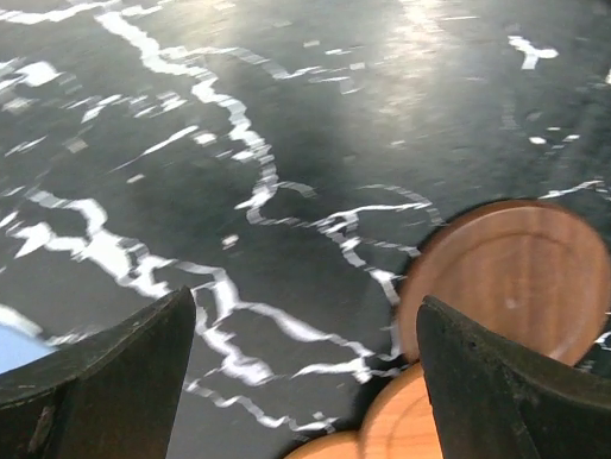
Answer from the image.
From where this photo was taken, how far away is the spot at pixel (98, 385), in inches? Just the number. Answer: 3.3
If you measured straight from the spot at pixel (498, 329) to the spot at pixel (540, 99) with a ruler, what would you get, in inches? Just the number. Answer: 3.6
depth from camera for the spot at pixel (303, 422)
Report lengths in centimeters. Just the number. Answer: 20.3
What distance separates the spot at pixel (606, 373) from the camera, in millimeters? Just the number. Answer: 209
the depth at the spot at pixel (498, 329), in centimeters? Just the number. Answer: 18.9
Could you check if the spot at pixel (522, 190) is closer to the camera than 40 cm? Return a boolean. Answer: true
